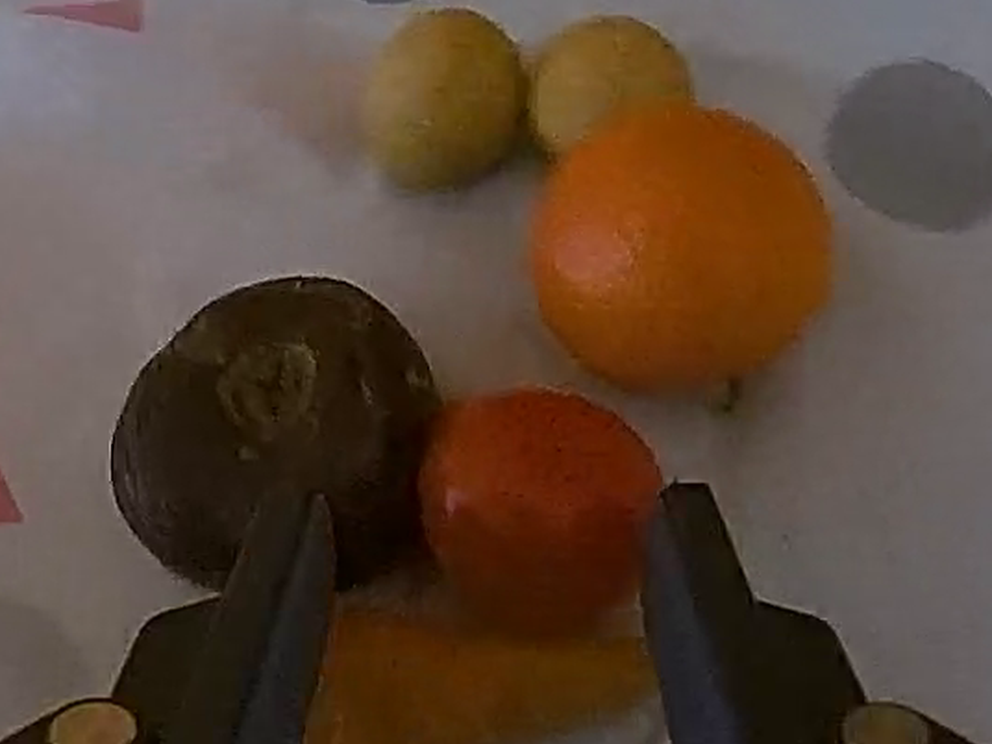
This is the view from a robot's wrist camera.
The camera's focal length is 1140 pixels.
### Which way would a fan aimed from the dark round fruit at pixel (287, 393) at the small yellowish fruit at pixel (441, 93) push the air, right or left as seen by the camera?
right

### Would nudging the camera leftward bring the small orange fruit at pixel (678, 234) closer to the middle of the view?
no

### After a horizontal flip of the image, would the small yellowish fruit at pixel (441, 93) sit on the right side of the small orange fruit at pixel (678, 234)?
yes

